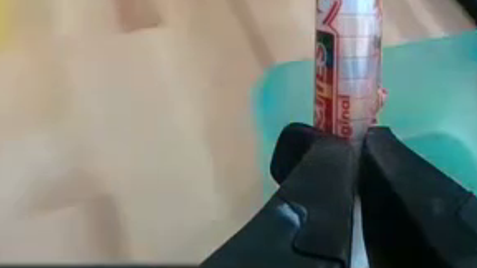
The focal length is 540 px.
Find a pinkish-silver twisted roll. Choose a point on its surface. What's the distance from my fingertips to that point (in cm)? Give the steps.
Where the fingertips would meet: at (367, 158), depth ≈ 10.9 cm
Pinkish-silver twisted roll: at (348, 37), depth ≈ 10.4 cm
Ahead = object depth − fingertip depth = 10.4 − 10.9 = -0.5 cm
Right of the fingertips ≈ -0.4 cm
Down from the fingertips ≈ -2.4 cm
Total distance = √(ahead² + right² + down²) = √((-0.5)² + (-0.4)² + (-2.4)²) = 2.5 cm
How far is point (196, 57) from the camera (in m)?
0.299
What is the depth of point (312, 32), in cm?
32.2
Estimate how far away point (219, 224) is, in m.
0.238
